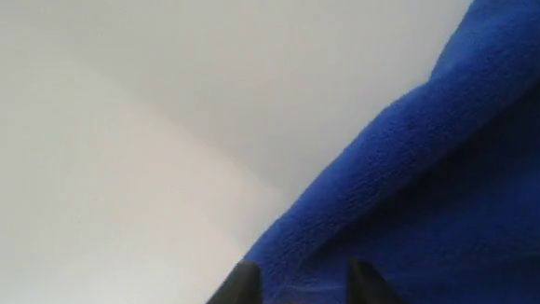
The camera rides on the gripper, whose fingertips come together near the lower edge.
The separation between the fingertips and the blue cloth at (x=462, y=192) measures 5.7 centimeters.
